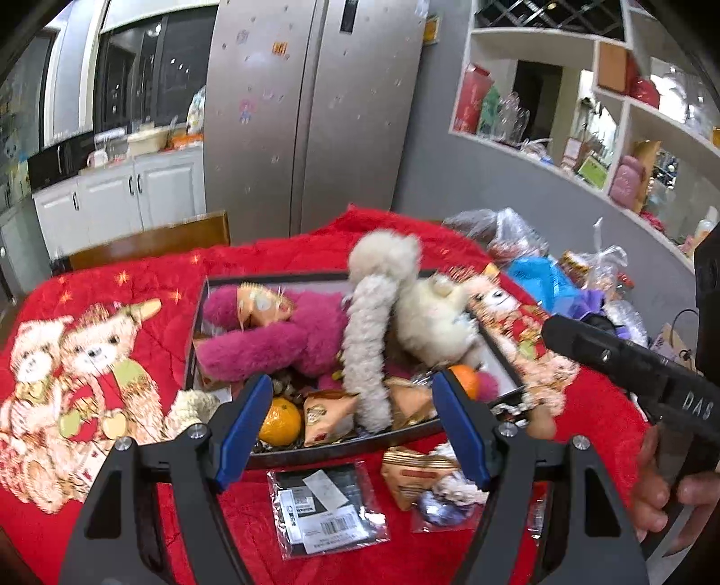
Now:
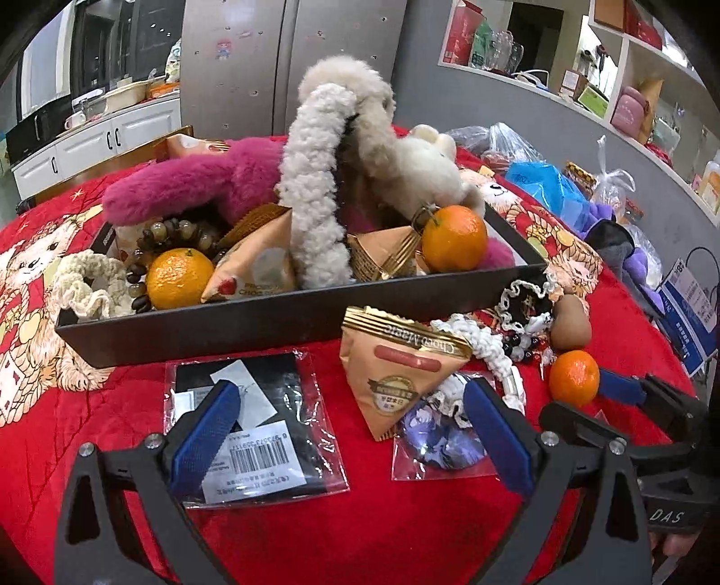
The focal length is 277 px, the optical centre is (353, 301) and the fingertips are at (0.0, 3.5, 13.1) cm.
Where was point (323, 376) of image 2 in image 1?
[372, 476]
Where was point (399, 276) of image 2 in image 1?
[420, 422]
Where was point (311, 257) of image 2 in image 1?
[366, 412]
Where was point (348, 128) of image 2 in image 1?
[391, 314]
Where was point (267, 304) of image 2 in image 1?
[344, 446]
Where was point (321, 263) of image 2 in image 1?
[373, 416]
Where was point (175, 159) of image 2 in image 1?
[260, 328]
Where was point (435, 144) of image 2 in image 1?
[450, 297]
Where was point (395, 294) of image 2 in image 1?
[416, 431]
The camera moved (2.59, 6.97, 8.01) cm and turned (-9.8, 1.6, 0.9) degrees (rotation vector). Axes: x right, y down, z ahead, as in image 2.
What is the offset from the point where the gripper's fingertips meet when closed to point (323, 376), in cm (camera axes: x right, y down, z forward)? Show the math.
In image 1: (372, 476)
Lens distortion: too large to triangulate
Depth by eye: about 13.1 cm
Right of the camera: about -1.4 cm
Down from the camera: about 3.7 cm
Offset = (right, down, depth) - fingertips = (-1.4, 3.7, 13.1) - (0.0, 3.5, 13.1) = (-1.4, 0.2, 0.0) cm
Between the fingers? yes
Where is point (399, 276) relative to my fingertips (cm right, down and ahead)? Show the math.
In image 1: (420, 422)
Lens distortion: too large to triangulate
Depth by eye: about 13.0 cm
Right of the camera = (x - centre x) * depth / focal length = (399 - 353) * 13.0 / 277 = 2.2 cm
Down from the camera = (y - centre y) * depth / focal length = (276 - 301) * 13.0 / 277 = -1.2 cm
Offset = (right, down, depth) - fingertips = (2.2, -1.2, 13.0) - (0.0, 3.5, 13.1) = (2.2, -4.7, -0.1) cm
Between the fingers? no
